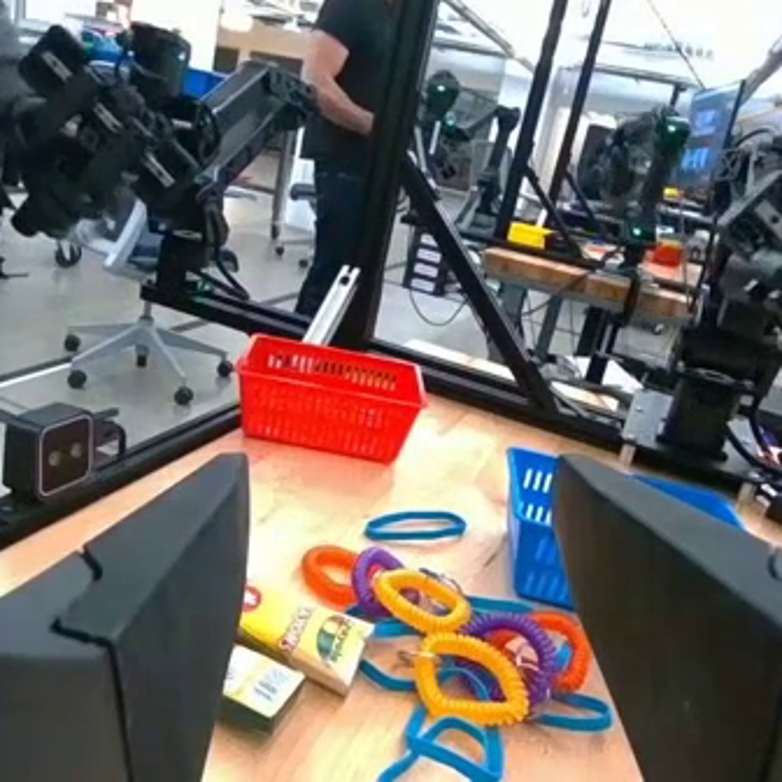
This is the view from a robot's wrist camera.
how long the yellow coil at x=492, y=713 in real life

0.052 metres.

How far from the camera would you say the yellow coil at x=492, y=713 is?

0.341 metres.

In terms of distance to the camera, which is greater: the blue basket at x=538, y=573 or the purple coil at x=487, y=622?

The blue basket.

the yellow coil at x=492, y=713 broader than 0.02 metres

Yep.

